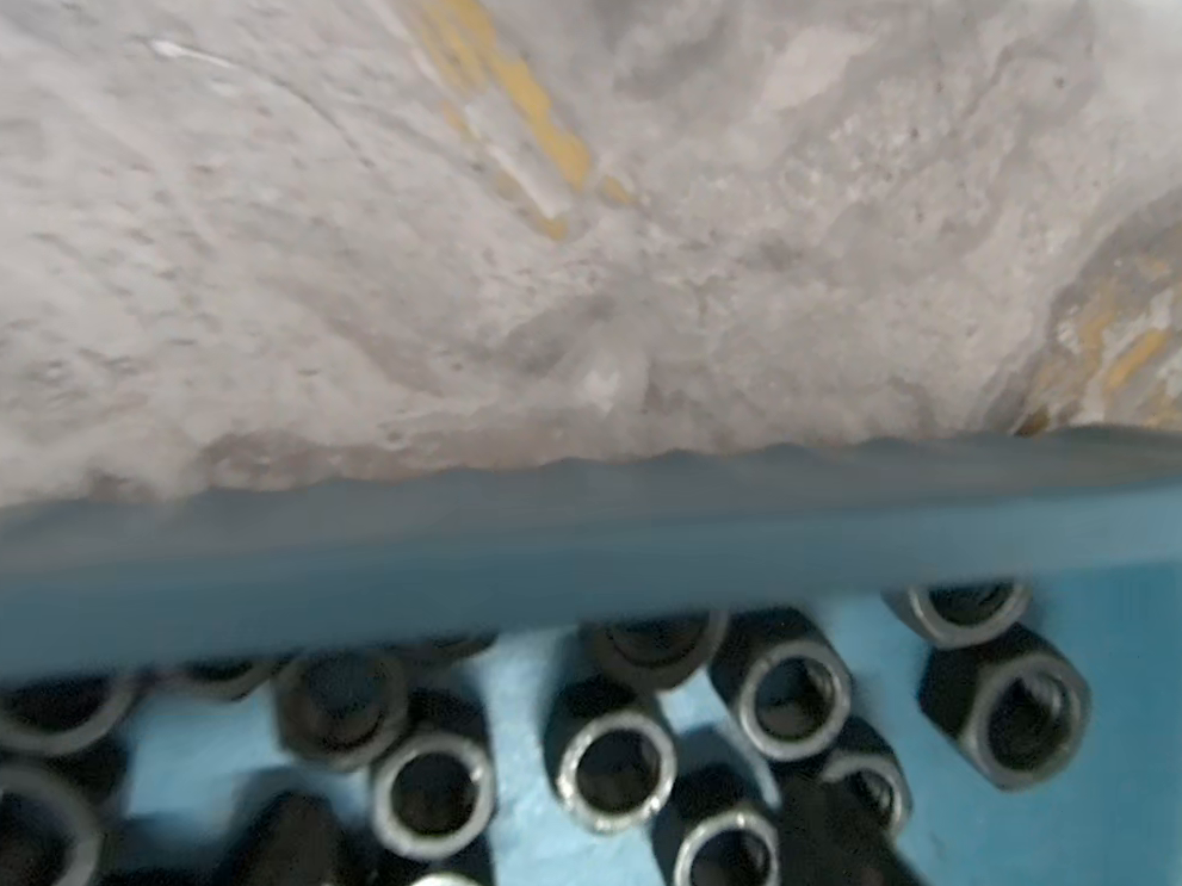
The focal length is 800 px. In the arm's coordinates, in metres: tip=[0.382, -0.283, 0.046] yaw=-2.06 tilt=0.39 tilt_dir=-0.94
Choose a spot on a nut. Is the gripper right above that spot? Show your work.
Nut: at (1008, 698)
Going straight down, the gripper lands at: (527, 709)
Error right in the image ≈ 0.077 m
Error up in the image ≈ -0.003 m
Image right, in the arm's axes = (cos(yaw), sin(yaw)) = (cos(-2.06), sin(-2.06)) = (-0.470, -0.883)
Image up, in the arm's axes = (-sin(yaw), cos(yaw)) = (0.883, -0.470)
Move = error right · image right + error up · image up = 0.077 · (-0.470, -0.883) + (-0.003) · (0.883, -0.470) = (-0.039, -0.067) m
Target = tip + move = (0.382, -0.283) + (-0.039, -0.067) = (0.343, -0.350) m
Length of the move = √((-0.039)² + (-0.067)²) = 0.078 m
Lined up (within 0.02 m)? 0.078 ≥ 0.02, so no
